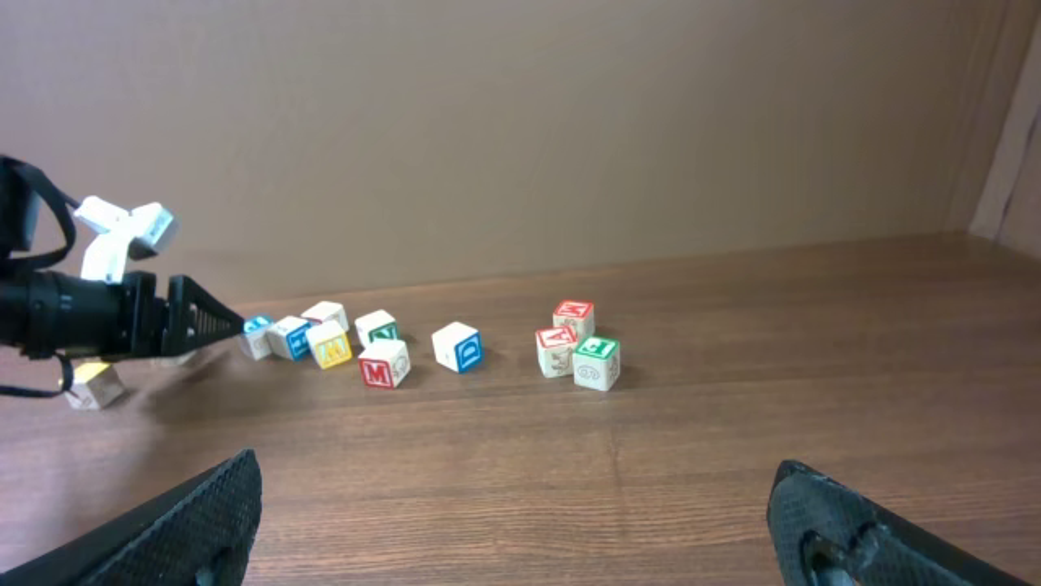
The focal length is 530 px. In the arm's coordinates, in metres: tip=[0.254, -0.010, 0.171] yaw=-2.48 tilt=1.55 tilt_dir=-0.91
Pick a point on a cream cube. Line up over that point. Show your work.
Cream cube: pixel (457, 339)
Going straight down, the gripper lands: below the image
Error right in the image ≈ -0.067 m
Error up in the image ≈ 0.322 m
Image right, in the arm's axes = (cos(yaw), sin(yaw)) = (cos(-2.48), sin(-2.48)) = (-0.789, -0.614)
Image up, in the arm's axes = (-sin(yaw), cos(yaw)) = (0.614, -0.789)
Move = error right × image right + error up × image up = -0.067 × (-0.789, -0.614) + 0.322 × (0.614, -0.789) = (0.251, -0.213) m
New position = tip + move = (0.254, -0.010) + (0.251, -0.213) = (0.505, -0.223) m
Distance to move = √(0.251² + (-0.213)²) = 0.329 m
Lined up before the move (within 0.02 m)? 0.329 ≥ 0.02, so no
